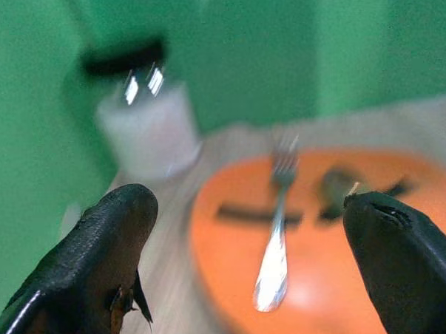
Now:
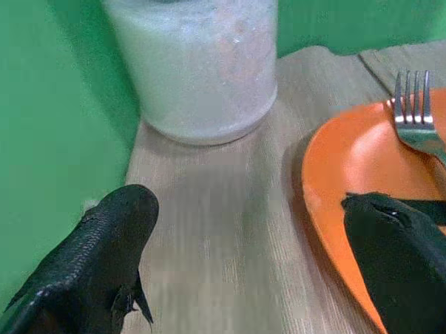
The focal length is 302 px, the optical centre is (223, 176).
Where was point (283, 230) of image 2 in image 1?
[172, 225]
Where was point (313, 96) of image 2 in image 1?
[225, 152]
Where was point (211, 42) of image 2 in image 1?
[140, 122]
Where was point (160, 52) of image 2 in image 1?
[115, 127]
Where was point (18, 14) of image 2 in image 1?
[46, 113]
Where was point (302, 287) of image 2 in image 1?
[168, 252]
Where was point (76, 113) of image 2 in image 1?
[70, 158]
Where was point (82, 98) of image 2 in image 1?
[75, 151]
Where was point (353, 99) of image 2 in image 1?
[249, 154]
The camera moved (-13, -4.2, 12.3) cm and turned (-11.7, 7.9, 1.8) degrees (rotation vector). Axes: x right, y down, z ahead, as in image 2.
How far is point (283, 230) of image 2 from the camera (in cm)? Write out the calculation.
In image 1: (172, 225)
Lens distortion: small
With the camera's turn undone = (172, 225) rotated by (11.7, -7.9, -1.8) degrees = (129, 166)
Shift in x = 129 - 283 = -154 px
Pixels from centre = 129 - 223 = -94 px
Depth = (focal length * move right - pixels from centre * move ahead) / shift = (302 * (-13) - (-94) * 12.3) / (-154) = (-3926 - (-1156.2)) / (-154) = -2769.8 / (-154) = 18.0 cm
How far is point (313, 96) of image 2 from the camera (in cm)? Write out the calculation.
In image 1: (225, 152)
Lens distortion: small
With the camera's turn undone = (225, 152) rotated by (11.7, -7.9, -1.8) degrees = (180, 88)
Shift in x = 180 - 313 = -133 px
Pixels from centre = 180 - 223 = -43 px
Depth = (focal length * move right - pixels from centre * move ahead) / shift = (302 * (-13) - (-43) * 12.3) / (-133) = (-3926 - (-528.9)) / (-133) = -3397.1 / (-133) = 25.5 cm
